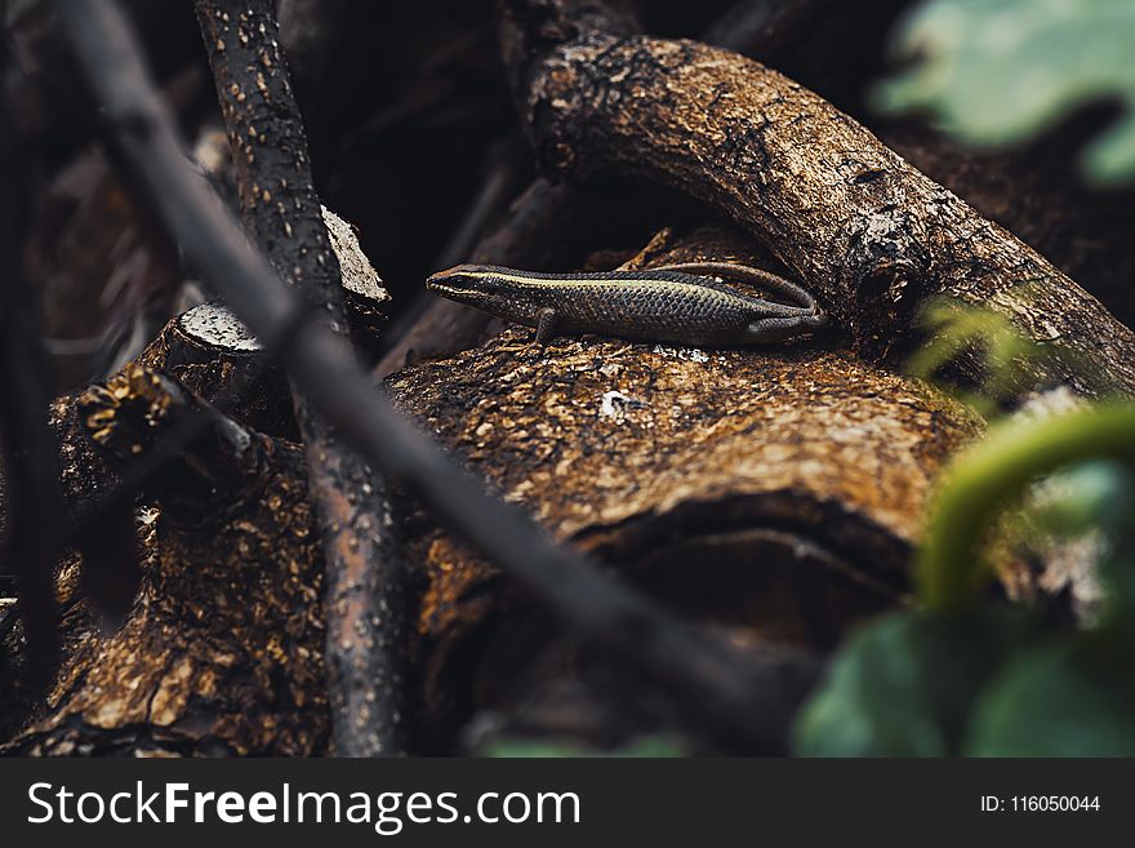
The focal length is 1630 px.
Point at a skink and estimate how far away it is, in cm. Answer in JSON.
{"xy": [639, 301], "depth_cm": 41.9}
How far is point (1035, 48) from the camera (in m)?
0.24
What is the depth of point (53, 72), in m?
0.56
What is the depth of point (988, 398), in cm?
37.1
